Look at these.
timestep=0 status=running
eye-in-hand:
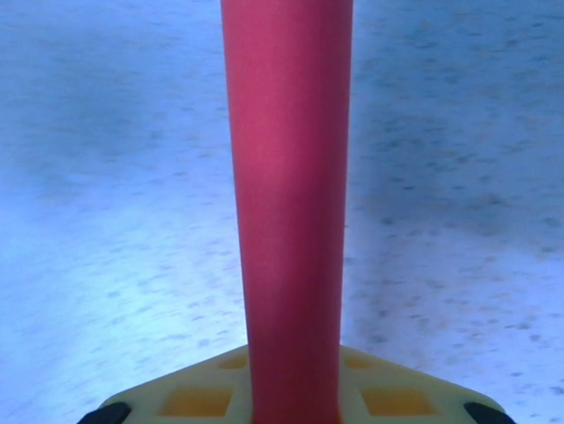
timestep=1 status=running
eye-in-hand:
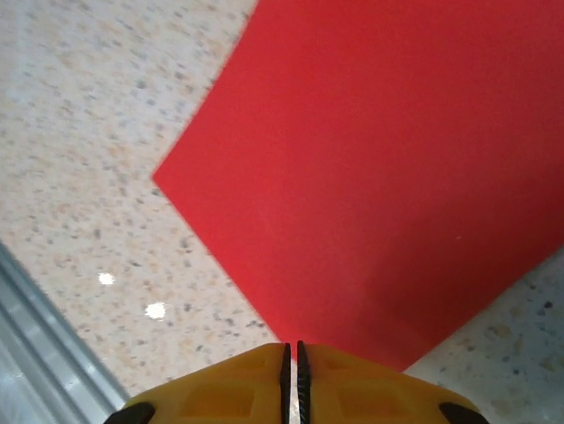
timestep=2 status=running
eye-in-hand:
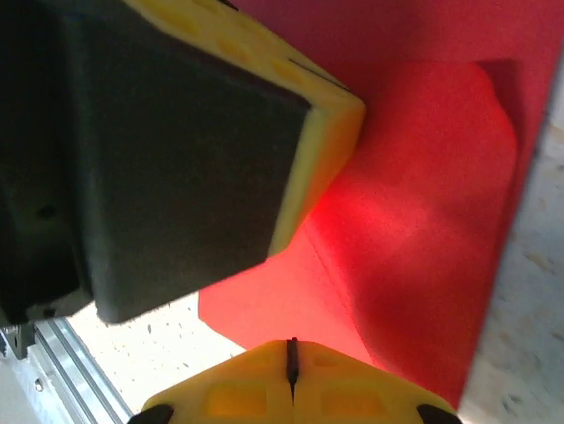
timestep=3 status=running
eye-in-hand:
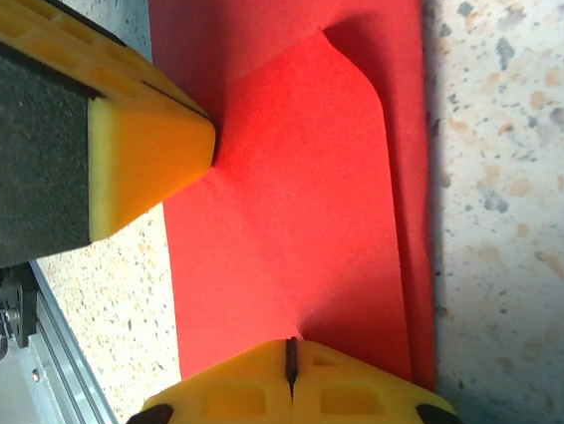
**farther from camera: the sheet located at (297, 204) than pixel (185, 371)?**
No

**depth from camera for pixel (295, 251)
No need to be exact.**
~9 centimetres

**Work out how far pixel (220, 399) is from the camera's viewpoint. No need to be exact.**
~7 centimetres

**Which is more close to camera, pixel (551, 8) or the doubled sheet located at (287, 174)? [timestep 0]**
The doubled sheet located at (287, 174)

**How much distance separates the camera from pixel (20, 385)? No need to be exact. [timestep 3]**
~37 centimetres

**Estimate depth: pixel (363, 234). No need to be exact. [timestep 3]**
~8 centimetres

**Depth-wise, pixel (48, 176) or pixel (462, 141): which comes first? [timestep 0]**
Pixel (462, 141)

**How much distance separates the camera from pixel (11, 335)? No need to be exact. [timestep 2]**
~32 centimetres

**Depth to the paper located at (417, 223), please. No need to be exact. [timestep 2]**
~9 centimetres

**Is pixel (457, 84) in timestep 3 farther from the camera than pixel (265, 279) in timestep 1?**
No

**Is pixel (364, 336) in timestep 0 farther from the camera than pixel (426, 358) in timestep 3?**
Yes

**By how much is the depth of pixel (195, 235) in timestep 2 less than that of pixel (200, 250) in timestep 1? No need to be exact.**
7 centimetres

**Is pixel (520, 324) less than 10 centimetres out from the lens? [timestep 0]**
No

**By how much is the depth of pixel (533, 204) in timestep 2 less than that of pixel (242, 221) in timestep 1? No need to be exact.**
5 centimetres

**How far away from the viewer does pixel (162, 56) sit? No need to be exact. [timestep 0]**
~24 centimetres

